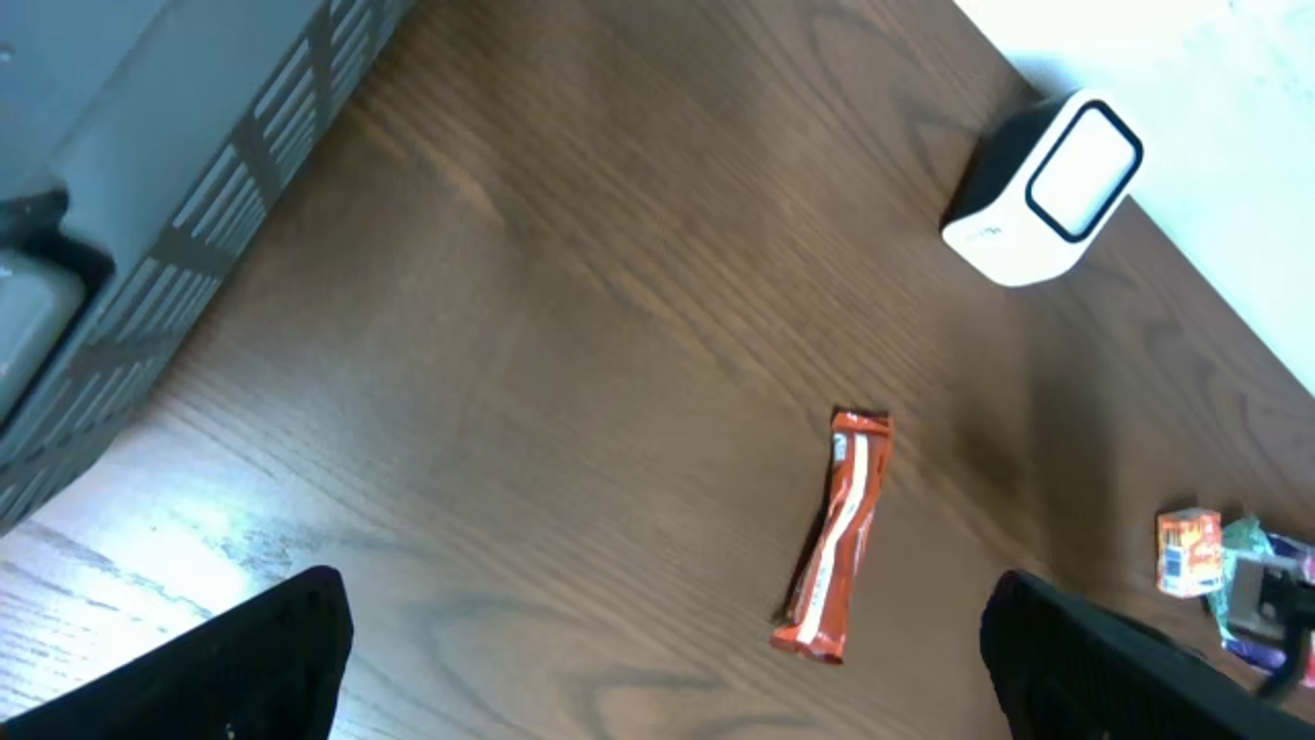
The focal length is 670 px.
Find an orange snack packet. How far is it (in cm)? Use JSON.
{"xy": [814, 630], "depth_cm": 45.5}
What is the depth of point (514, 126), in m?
0.394
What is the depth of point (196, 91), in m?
0.150
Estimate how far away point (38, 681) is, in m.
0.317
